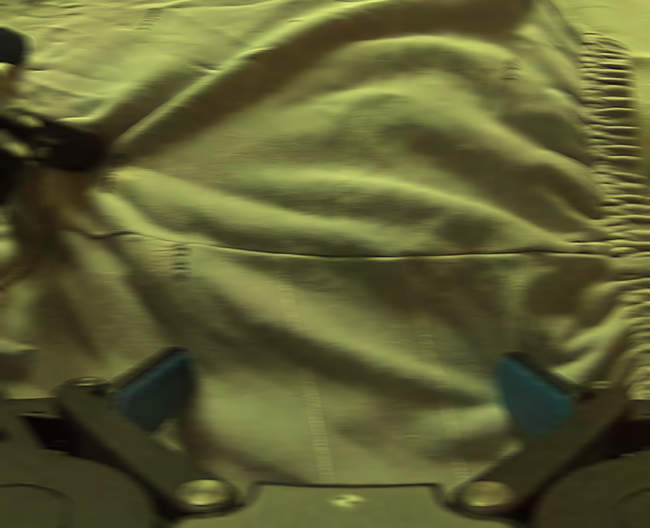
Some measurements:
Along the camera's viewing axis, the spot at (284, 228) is 16.4 cm out.
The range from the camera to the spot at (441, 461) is 13.7 cm.
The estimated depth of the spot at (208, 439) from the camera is 14.3 cm.
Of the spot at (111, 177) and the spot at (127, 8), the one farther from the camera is the spot at (127, 8).
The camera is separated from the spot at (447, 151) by 17.1 cm.
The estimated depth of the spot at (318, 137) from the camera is 17.8 cm.
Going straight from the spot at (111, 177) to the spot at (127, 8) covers 12.2 cm.
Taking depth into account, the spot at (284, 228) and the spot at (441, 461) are 9.3 cm apart.
